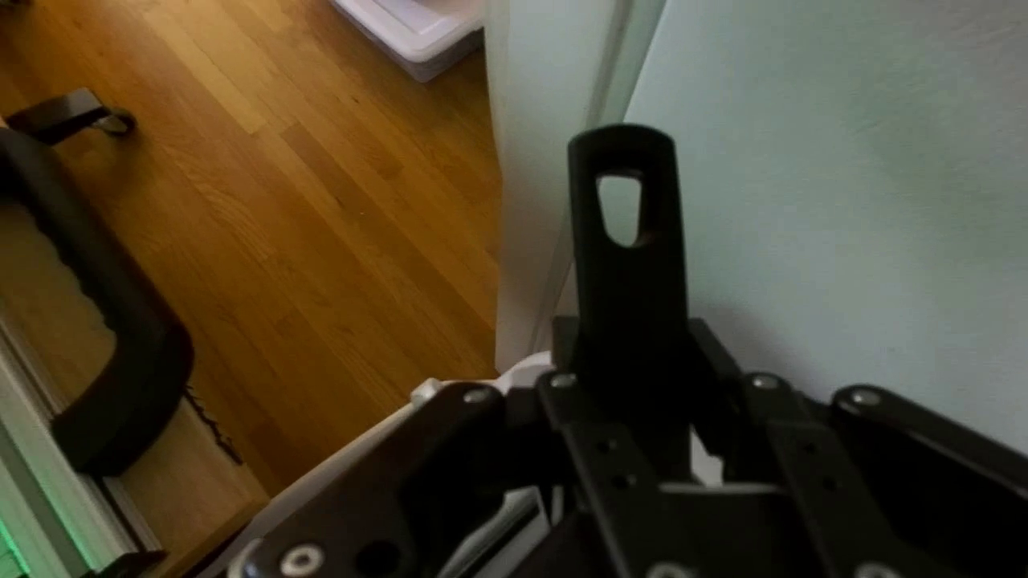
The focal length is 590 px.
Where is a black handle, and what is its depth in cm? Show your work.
Location: (633, 311)
Edges: (619, 125), (637, 353)
Apparent span = √((637 − 619)² + (353 − 125)²) = 229 px
Real span ≈ 5.9 cm
Depth = focal length × real span / apparent span = 590 × 5.9 / 229 = 15.2 cm
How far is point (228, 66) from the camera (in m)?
1.51
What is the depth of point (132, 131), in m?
1.42
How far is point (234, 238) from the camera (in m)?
1.34
